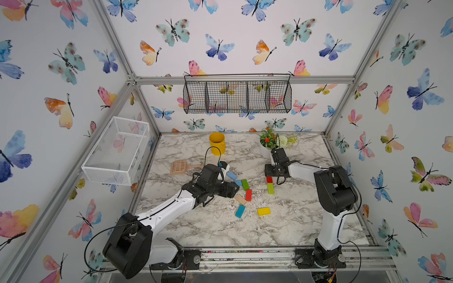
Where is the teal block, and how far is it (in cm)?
(240, 211), 89.0 cm
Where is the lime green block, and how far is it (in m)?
(270, 185), 0.976 m
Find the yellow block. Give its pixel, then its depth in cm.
(261, 211), 88.3 cm
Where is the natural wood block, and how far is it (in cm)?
(241, 200), 92.4 cm
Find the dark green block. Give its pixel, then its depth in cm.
(245, 186), 97.6 cm
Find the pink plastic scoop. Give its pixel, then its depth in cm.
(178, 167), 103.7 cm
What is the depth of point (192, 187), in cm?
62.6
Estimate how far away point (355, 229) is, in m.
0.835
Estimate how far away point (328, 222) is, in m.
0.590
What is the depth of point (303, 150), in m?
1.142
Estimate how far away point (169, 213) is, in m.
0.501
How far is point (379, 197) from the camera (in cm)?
82.4
